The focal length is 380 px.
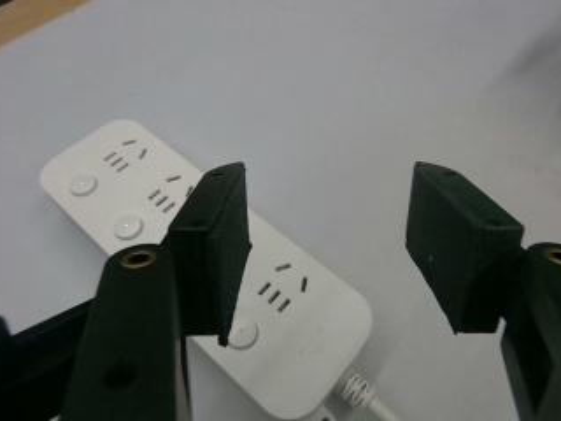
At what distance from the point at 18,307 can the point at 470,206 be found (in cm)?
23.9

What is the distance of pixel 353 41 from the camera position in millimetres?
343

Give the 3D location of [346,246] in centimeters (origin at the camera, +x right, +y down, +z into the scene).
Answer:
(4.1, 2.2, 23.2)

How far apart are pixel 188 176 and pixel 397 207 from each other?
0.132 metres

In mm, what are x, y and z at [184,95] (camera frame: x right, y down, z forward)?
(-76, -92, 309)

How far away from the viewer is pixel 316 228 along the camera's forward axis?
0.239 meters

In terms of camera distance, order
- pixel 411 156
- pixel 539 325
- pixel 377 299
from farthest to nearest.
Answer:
1. pixel 411 156
2. pixel 377 299
3. pixel 539 325

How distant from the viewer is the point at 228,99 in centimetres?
30.5

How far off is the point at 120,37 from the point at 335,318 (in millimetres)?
321

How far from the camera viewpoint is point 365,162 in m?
0.267

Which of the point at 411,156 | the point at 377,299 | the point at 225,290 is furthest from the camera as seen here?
the point at 411,156

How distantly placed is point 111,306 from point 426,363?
17.7cm

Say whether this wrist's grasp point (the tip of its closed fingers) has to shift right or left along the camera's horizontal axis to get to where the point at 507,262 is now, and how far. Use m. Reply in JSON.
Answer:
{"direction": "right", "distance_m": 0.030}

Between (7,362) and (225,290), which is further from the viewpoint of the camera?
(225,290)

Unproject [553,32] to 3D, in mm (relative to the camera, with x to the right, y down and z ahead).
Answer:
(258, -168, 342)

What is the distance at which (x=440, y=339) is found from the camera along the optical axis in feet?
0.654

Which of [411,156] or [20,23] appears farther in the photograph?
[20,23]

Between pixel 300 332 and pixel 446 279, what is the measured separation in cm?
9.9

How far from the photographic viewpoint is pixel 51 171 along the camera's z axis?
0.751 ft

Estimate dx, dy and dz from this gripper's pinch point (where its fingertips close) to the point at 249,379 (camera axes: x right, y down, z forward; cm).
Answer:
(-3.0, 7.1, 5.4)

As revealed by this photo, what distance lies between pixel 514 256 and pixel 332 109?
23.8 centimetres

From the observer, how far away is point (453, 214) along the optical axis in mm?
84

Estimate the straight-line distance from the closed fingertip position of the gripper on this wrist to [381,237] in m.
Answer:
0.132

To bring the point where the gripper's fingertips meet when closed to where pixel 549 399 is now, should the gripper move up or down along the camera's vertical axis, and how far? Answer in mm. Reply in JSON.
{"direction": "down", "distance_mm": 27}

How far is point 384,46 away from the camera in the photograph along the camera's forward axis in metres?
0.337

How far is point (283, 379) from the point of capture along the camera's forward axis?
16.4 cm

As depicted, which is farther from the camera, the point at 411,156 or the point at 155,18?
the point at 155,18
